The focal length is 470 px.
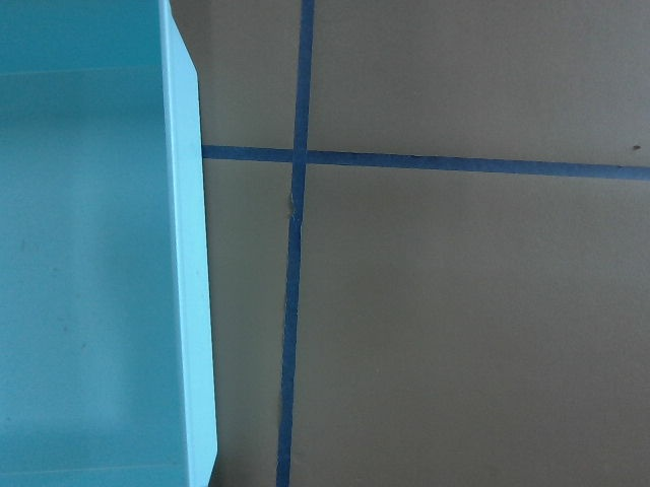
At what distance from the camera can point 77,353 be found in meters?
0.356

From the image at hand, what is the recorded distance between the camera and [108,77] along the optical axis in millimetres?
359

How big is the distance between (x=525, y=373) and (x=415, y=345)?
8.8 cm

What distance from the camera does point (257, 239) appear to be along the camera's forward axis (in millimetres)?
362

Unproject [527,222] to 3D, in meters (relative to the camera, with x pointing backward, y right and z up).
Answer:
(-0.366, 0.157, 0.015)

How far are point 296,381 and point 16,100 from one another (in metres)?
0.303

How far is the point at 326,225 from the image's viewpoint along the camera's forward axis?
363 millimetres

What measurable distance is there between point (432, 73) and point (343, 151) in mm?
92

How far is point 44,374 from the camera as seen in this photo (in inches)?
13.97

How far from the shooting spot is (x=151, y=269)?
1.173 feet

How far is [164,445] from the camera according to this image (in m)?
0.356

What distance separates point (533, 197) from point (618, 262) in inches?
3.30

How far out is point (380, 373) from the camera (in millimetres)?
363

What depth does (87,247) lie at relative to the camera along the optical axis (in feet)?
1.171

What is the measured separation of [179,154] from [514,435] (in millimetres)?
320

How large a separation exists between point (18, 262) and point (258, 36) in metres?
0.252

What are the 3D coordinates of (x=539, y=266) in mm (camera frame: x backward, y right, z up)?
(-366, 166, -19)

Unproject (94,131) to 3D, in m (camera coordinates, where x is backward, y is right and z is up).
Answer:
(-0.358, -0.176, 0.085)
